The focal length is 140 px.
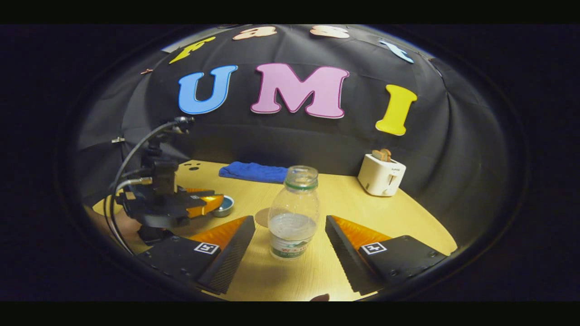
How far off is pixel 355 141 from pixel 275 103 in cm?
38.5

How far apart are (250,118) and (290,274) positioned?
58.6cm

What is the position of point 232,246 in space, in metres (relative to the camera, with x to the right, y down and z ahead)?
(-0.042, 0.060, 0.078)

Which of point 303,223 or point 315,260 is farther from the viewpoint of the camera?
point 315,260

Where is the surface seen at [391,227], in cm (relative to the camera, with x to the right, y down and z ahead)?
(30.0, 18.2, 28.2)

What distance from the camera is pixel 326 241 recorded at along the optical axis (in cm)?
25.5

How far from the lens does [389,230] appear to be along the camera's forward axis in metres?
0.27

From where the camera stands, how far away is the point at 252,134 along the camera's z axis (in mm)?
544

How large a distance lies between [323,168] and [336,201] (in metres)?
0.24

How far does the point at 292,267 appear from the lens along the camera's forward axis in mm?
186

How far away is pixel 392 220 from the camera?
31.6 centimetres

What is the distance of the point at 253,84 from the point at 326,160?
493 mm

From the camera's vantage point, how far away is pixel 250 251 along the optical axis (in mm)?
215

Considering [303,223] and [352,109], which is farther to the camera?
[352,109]

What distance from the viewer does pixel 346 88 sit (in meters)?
0.40

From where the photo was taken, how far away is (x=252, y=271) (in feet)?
0.55

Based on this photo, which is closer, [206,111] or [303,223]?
[303,223]
